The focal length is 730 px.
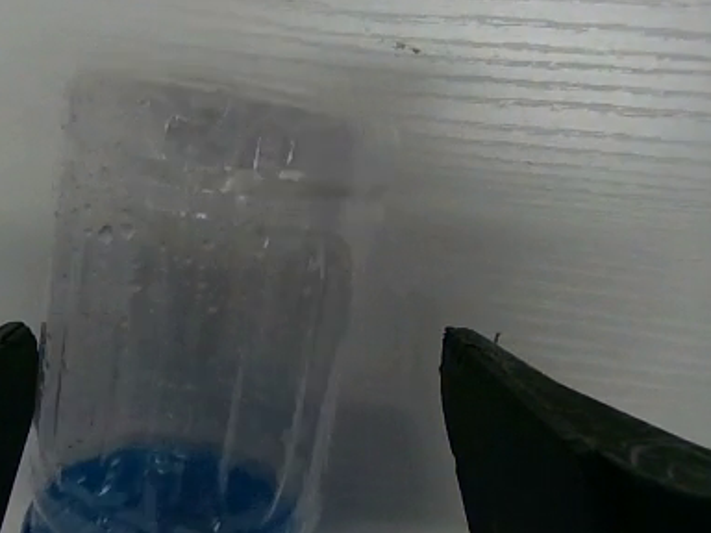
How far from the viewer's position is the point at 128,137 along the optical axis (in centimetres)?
17.0

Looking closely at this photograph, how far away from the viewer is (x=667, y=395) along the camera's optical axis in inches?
7.10

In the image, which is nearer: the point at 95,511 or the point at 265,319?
the point at 95,511

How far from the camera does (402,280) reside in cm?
17.7

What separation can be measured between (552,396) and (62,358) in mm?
110

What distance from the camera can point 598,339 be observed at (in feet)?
0.584

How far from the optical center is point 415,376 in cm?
18.1

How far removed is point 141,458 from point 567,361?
101mm

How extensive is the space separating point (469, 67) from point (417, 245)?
1.64 inches

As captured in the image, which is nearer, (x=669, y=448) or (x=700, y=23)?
(x=669, y=448)

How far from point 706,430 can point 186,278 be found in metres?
0.128

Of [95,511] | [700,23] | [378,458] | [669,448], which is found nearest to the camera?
[669,448]

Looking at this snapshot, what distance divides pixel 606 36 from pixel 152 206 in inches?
4.27

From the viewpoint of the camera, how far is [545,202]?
0.562 ft

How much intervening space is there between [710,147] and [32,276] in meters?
0.163

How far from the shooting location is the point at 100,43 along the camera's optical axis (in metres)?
0.166

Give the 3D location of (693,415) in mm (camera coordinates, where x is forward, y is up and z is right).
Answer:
(181, -35, 78)

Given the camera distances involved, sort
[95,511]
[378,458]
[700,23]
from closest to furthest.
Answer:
[95,511] < [700,23] < [378,458]

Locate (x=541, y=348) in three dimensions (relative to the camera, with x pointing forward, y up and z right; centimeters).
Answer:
(17.9, -1.9, 4.3)

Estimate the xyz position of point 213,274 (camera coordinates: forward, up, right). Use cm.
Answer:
(16.9, -0.2, -3.4)

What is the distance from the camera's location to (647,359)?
17.9 centimetres

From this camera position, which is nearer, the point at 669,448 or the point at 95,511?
the point at 669,448

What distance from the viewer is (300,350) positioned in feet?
0.577
